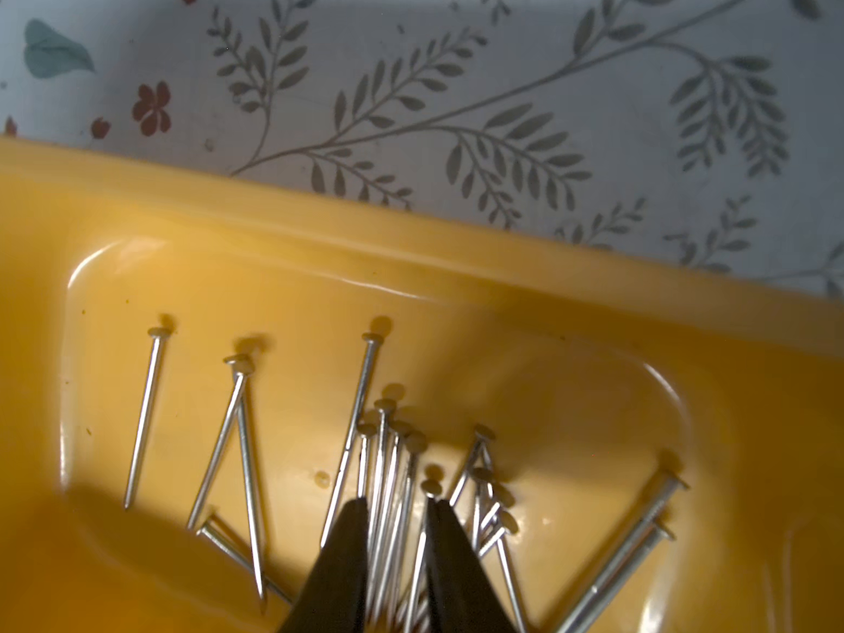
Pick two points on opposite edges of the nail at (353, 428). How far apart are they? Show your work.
Real size: about 6.0 cm
Endpoints: (336, 511), (373, 333)
Apparent size = sqrt((373 - 336)^2 + (511 - 333)^2) = 182 px
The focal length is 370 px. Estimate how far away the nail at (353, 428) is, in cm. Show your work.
Depth = focal length * real size / apparent size = 370 * 6.0 / 182 = 12.2 cm
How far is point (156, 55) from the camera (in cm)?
12.3
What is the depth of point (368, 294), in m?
0.113
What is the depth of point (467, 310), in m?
0.107
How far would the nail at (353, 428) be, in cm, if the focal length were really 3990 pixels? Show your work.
Depth = focal length * real size / apparent size = 3990 * 6.0 / 182 = 131.5 cm
